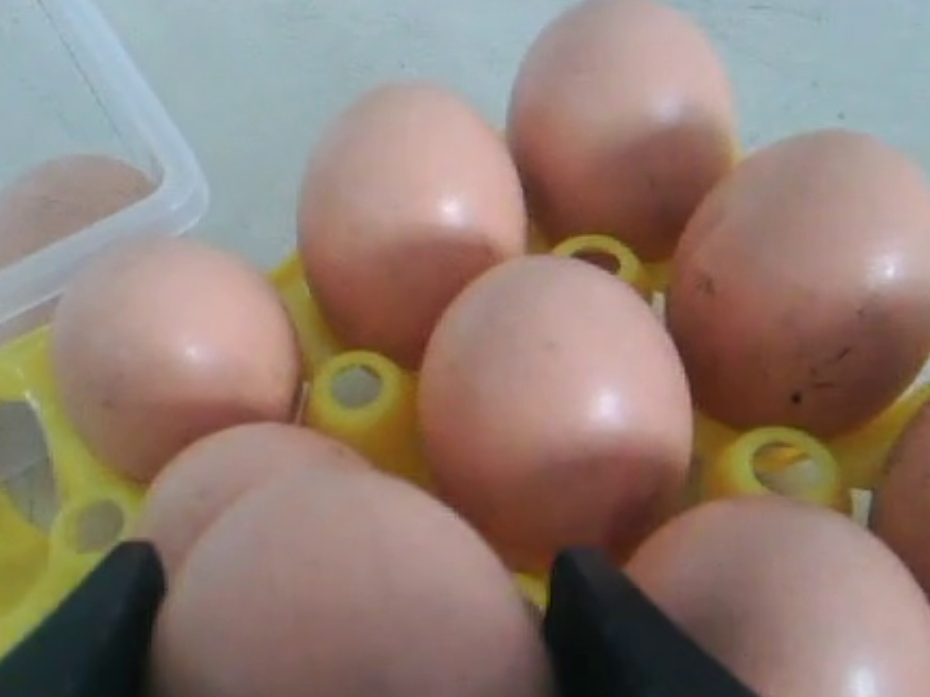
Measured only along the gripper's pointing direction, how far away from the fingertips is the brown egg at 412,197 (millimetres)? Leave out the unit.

72

